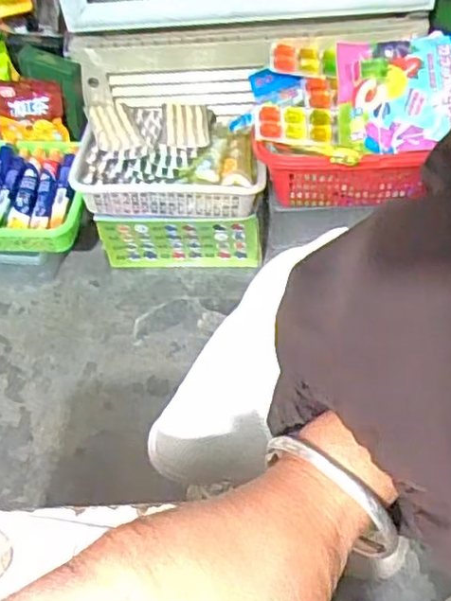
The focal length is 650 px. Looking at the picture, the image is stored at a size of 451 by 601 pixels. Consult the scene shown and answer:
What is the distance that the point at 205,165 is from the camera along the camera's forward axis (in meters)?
0.906

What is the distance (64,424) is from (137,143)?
404 mm

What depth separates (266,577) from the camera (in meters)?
0.204

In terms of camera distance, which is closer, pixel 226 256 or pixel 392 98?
pixel 392 98

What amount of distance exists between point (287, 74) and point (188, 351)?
1.325ft

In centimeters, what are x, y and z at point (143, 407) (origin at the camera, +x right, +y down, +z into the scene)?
(-11.0, 14.4, 86.2)

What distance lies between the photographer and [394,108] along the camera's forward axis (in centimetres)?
84.0

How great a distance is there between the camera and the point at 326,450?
239 millimetres

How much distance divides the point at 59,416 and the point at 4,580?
0.550 metres

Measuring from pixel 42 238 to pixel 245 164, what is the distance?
1.008 ft

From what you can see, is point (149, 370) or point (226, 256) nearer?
point (149, 370)

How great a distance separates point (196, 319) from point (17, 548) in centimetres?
62.4

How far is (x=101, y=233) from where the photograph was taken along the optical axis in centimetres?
95.7

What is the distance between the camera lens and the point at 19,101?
38.22 inches

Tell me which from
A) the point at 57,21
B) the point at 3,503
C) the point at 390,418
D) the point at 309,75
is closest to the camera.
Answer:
the point at 390,418

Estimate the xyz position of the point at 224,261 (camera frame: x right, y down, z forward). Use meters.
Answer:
(-0.002, -0.059, 1.001)

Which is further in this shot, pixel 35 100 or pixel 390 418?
pixel 35 100

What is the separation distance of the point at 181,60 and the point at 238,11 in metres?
0.103

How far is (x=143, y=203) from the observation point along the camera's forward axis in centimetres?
90.7

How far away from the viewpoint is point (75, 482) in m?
0.813

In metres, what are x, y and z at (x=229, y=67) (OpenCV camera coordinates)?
(0.006, -0.336, 0.949)

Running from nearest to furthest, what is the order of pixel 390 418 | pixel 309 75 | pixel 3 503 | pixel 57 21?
pixel 390 418, pixel 3 503, pixel 309 75, pixel 57 21

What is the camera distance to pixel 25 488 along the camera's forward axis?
2.652 feet
